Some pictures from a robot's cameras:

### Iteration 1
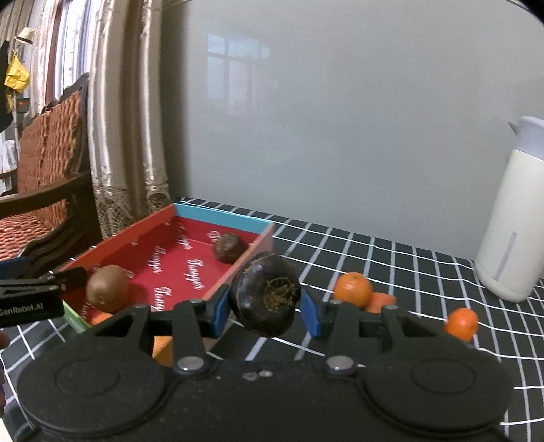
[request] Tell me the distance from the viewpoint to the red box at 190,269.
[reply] about 31.6 cm
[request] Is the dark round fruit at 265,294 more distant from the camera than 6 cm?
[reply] yes
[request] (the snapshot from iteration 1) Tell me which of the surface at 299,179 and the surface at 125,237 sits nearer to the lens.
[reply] the surface at 125,237
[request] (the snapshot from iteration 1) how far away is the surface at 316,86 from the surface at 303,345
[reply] about 40.7 cm

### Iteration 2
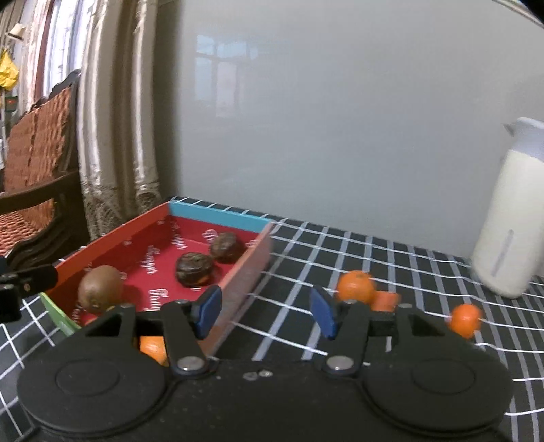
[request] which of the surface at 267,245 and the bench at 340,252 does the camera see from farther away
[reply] the bench at 340,252

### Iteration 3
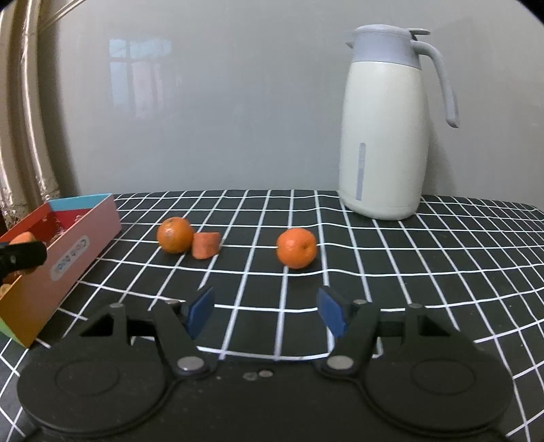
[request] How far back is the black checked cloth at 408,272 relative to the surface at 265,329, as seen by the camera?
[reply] about 4.2 cm
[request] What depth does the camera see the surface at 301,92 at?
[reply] about 37.5 cm
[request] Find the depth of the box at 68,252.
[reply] about 21.6 cm

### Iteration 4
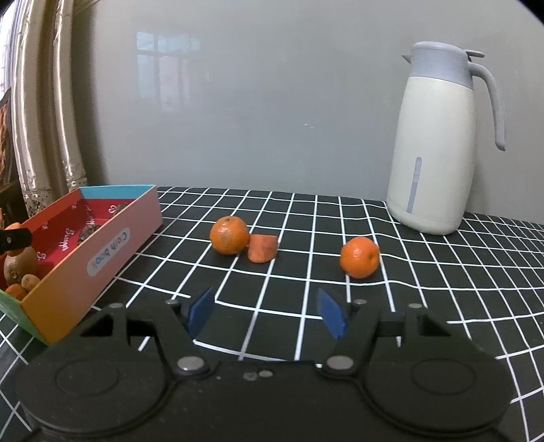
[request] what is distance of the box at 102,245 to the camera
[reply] about 20.9 cm
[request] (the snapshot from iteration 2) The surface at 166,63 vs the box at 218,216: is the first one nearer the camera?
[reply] no
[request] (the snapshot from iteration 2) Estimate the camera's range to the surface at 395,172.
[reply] about 38.8 cm

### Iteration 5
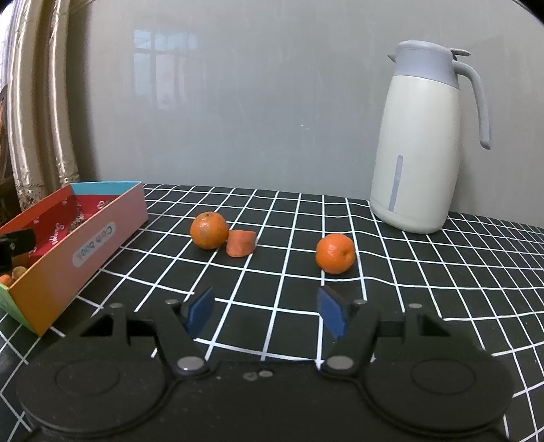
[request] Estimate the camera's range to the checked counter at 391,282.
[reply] about 22.5 cm
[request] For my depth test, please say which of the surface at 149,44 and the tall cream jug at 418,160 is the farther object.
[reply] the surface at 149,44
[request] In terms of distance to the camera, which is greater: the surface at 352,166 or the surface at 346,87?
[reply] the surface at 352,166

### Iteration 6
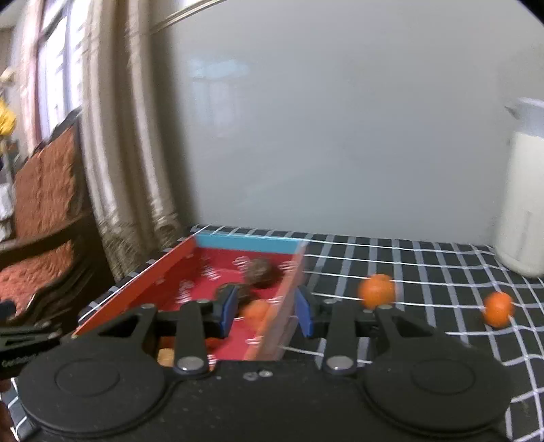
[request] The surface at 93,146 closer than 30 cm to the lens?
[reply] no
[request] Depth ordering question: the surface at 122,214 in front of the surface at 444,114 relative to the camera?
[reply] no
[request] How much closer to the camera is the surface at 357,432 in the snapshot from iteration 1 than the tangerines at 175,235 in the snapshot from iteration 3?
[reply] 22.6 cm
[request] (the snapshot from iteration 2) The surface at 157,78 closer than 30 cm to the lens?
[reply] no
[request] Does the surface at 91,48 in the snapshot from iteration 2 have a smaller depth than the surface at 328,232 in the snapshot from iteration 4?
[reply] no
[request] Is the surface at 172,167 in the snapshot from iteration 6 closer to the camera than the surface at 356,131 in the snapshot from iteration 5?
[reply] no
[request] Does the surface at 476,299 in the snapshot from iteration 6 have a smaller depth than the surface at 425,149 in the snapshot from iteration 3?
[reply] yes
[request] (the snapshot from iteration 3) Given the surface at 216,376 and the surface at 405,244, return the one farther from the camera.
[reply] the surface at 405,244
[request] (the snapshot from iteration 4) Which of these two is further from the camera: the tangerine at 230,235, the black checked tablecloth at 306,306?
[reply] the tangerine
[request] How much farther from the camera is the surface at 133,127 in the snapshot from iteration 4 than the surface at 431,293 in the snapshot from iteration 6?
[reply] 21.4 cm
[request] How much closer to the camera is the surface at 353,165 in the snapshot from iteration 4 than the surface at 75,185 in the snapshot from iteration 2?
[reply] 13.3 cm
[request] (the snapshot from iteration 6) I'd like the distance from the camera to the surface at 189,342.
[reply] about 6.5 cm
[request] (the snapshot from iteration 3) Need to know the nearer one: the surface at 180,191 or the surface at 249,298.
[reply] the surface at 249,298
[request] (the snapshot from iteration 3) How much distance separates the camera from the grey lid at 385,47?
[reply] about 21.9 cm
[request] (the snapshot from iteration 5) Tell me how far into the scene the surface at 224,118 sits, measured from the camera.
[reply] about 42.9 cm
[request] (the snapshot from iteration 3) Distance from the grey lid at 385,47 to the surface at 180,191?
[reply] about 40.6 cm
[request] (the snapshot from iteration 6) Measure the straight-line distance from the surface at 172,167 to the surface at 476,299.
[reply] about 66.9 cm
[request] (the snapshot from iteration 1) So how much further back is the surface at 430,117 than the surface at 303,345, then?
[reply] about 10.5 cm
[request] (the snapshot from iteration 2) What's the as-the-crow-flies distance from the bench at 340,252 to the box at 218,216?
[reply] about 18.3 cm
